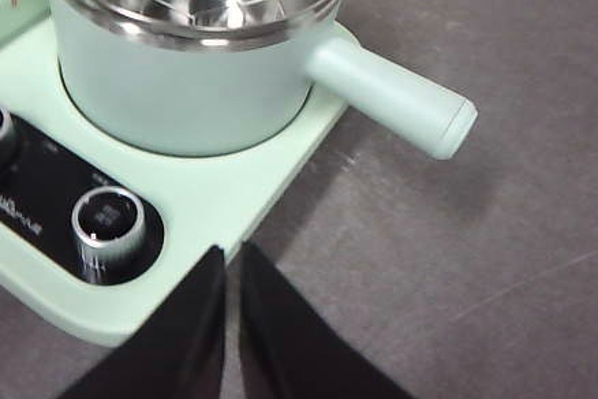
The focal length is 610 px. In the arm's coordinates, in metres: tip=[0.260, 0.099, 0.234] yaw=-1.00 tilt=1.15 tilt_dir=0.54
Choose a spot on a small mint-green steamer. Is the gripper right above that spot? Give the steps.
Small mint-green steamer: at (184, 52)
Spot straight below the gripper: below the image
Gap right in the image ≈ -0.017 m
Gap up in the image ≈ 0.146 m
Image right, in the arm's axes = (cos(yaw), sin(yaw)) = (cos(-1.00), sin(-1.00)) = (0.540, -0.841)
Image up, in the arm's axes = (-sin(yaw), cos(yaw)) = (0.841, 0.540)
Move = gap right · image right + gap up · image up = -0.017 · (0.540, -0.841) + 0.146 · (0.841, 0.540) = (0.114, 0.093) m
Target = tip + move = (0.260, 0.099) + (0.114, 0.093) = (0.374, 0.192) m
Distance to move = √(0.114² + 0.093²) = 0.147 m
Lined up (within 0.02 m)? 0.147 ≥ 0.02, so no
